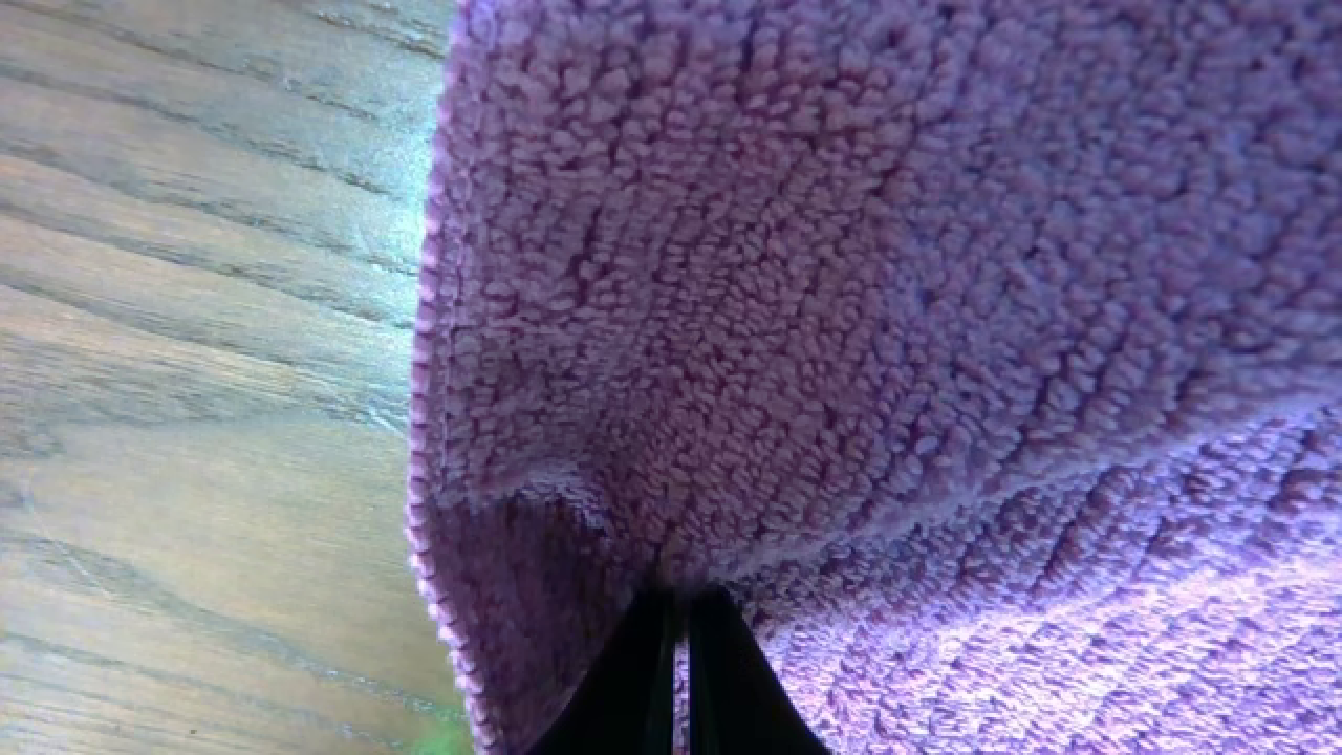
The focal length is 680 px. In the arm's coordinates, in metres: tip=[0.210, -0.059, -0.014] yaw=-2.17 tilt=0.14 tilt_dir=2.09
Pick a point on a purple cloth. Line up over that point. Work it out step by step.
Purple cloth: at (877, 326)
Going straight down, the gripper lands at: (670, 620)
Error right in the picture: about 0.019 m
Error up in the picture: about 0.050 m
Picture right, in the arm's axes = (cos(yaw), sin(yaw)) = (cos(-2.17), sin(-2.17)) = (-0.564, -0.826)
Picture up, in the arm's axes = (-sin(yaw), cos(yaw)) = (0.826, -0.564)
Move = error right * picture right + error up * picture up = 0.019 * (-0.564, -0.826) + 0.050 * (0.826, -0.564) = (0.031, -0.044) m
New position = tip + move = (0.210, -0.059) + (0.031, -0.044) = (0.241, -0.103) m
Distance to move = sqrt(0.031^2 + (-0.044)^2) = 0.054 m
Lined up to begin with (within 0.02 m)? 0.054 >= 0.02, so no
